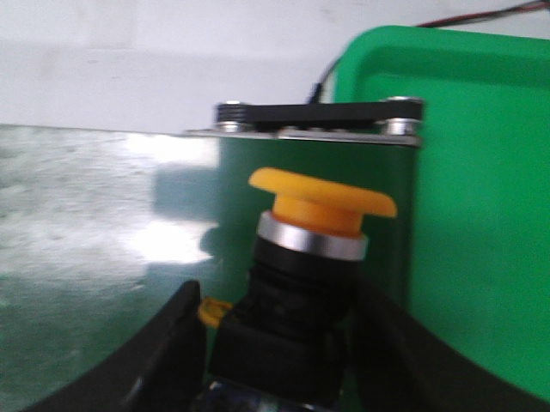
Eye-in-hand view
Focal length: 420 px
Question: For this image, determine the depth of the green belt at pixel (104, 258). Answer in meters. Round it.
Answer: ~0.21 meters.

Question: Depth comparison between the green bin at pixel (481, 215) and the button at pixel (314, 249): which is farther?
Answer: The green bin.

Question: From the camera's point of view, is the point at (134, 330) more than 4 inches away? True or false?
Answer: True.

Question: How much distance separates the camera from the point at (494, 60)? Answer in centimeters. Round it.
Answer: ~29 centimeters.

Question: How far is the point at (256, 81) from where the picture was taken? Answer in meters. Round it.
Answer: ~0.30 meters.

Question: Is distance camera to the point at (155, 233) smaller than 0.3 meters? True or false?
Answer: True.

